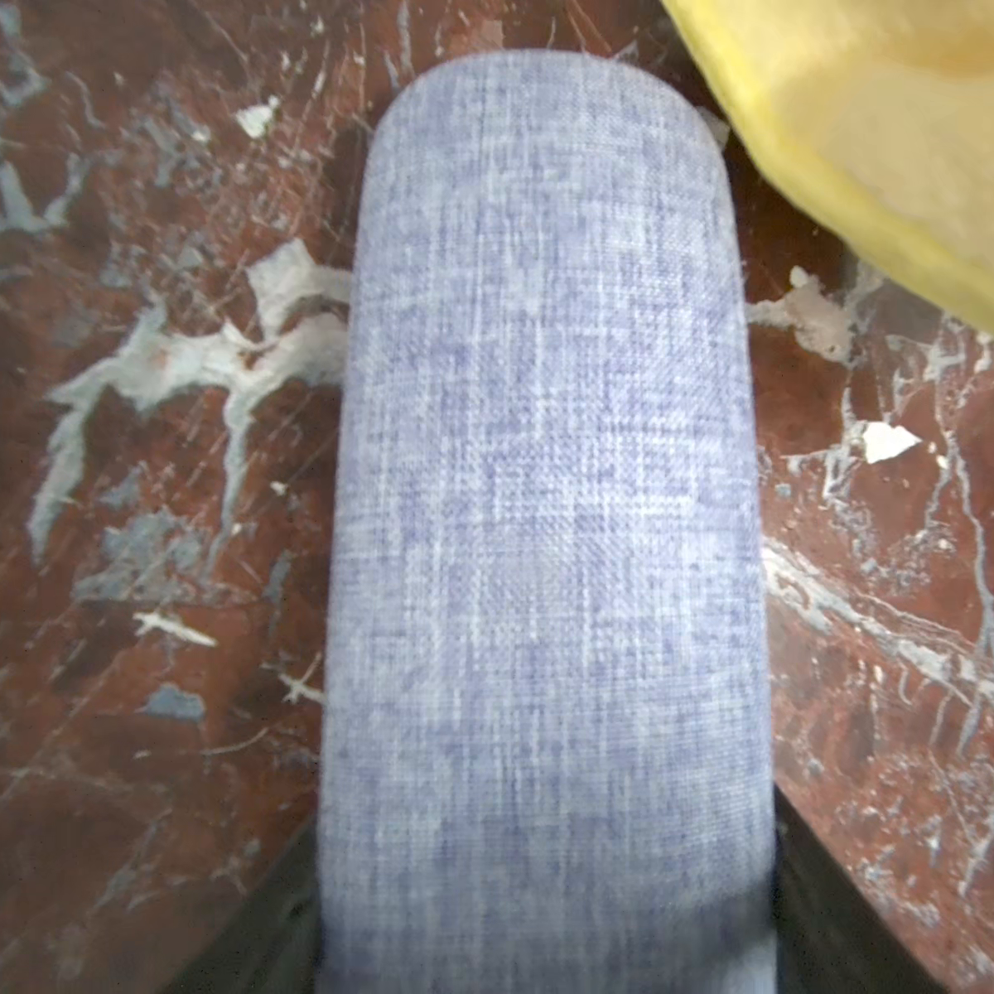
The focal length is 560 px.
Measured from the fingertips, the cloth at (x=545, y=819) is 0.033 metres away.
